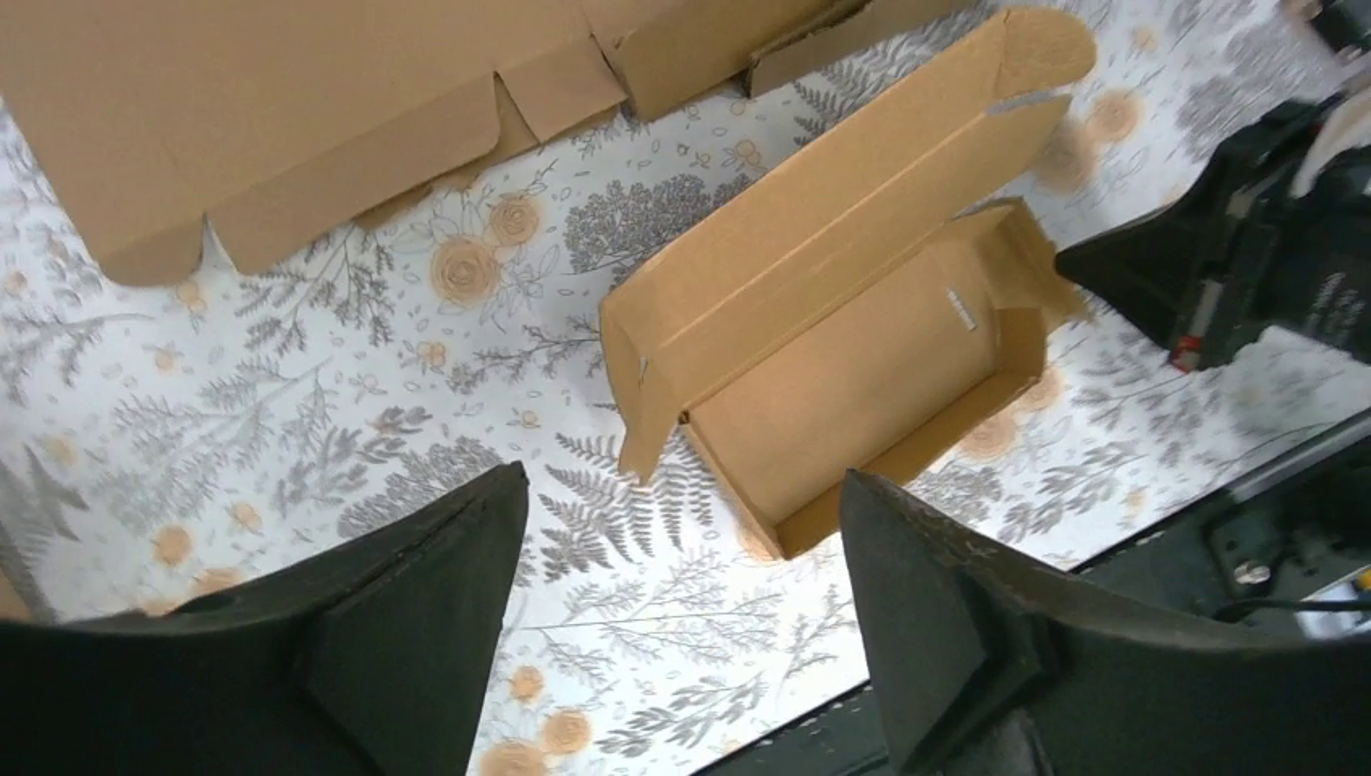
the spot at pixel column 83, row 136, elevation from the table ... 16 millimeters
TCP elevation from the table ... 267 millimeters
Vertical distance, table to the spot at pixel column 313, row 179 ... 18 millimeters
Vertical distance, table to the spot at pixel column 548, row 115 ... 32 millimeters
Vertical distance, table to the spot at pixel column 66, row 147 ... 17 millimeters
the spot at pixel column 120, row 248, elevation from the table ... 20 millimeters
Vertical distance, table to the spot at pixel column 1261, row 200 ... 178 millimeters
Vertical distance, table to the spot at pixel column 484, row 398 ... 0 millimeters
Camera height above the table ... 414 millimeters
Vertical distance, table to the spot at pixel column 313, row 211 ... 31 millimeters
